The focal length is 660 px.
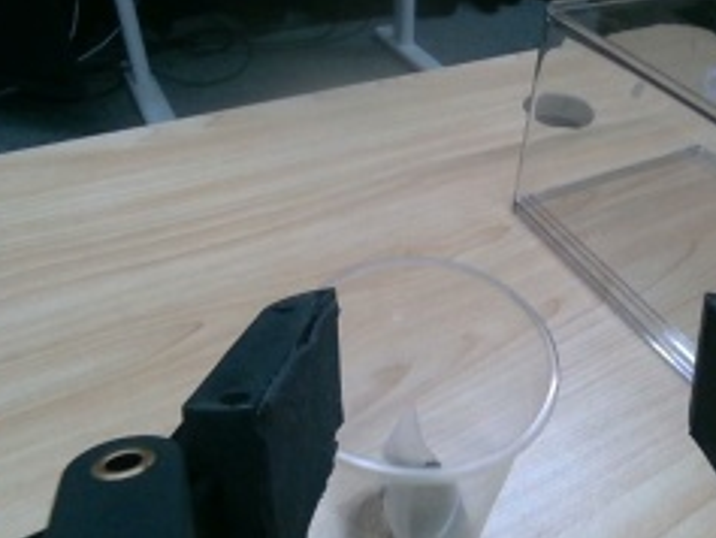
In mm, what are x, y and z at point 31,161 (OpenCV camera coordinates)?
(-175, -58, 389)

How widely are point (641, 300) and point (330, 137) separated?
0.214 metres

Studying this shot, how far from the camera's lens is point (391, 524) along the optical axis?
163 millimetres

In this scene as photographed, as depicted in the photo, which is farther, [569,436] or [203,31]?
[203,31]

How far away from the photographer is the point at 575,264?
316mm

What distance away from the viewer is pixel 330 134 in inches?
16.27

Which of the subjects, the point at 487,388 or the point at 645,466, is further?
the point at 645,466

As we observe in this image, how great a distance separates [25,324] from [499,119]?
29.4cm

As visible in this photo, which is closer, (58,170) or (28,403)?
(28,403)

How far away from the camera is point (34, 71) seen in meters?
1.591

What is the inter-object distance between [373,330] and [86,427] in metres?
0.127

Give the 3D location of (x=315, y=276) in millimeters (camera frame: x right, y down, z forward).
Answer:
(-19, 4, 317)

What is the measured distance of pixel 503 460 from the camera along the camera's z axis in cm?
13.9

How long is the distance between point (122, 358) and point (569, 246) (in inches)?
8.21

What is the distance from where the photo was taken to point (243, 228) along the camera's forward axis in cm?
34.5

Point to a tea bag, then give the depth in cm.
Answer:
[412,491], 14.3 cm

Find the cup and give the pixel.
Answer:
[448, 406]

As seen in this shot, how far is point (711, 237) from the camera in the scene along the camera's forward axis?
0.233 meters

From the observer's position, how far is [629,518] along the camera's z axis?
220 millimetres
